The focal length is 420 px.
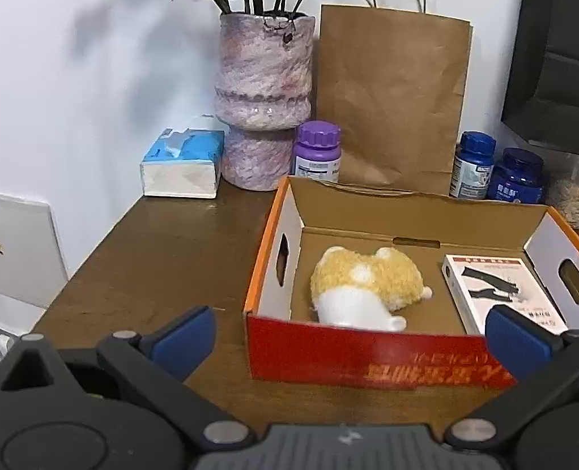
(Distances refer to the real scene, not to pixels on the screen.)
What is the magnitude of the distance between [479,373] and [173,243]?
339 millimetres

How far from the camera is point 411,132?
1.748 ft

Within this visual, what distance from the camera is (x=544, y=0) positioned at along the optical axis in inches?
15.91

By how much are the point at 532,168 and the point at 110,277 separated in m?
0.576

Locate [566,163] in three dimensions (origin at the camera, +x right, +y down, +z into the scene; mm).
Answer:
(393, -99, 504)

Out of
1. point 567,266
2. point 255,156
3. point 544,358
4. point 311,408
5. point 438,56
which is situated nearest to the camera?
point 544,358

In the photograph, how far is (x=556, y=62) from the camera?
1.373 ft

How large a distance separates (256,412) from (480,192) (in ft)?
1.508

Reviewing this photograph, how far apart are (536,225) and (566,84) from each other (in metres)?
0.189

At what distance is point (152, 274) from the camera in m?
0.418

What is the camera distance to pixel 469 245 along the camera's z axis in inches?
18.97

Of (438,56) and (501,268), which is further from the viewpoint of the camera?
(438,56)

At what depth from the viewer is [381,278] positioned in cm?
34.9

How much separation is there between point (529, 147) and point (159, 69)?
611 millimetres

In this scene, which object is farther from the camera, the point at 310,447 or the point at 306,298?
the point at 306,298

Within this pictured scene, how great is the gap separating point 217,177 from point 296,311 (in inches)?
10.13

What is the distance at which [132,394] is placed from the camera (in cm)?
7.8

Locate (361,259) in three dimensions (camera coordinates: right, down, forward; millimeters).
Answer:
(62, 21, 361)

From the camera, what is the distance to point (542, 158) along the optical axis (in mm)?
552

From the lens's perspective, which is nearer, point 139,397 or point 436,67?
point 139,397

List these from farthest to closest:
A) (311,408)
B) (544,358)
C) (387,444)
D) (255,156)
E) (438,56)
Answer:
(255,156) → (438,56) → (311,408) → (544,358) → (387,444)

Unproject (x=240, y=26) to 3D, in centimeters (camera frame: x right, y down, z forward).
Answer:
(-6.5, -24.5, 46.0)

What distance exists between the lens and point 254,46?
467mm
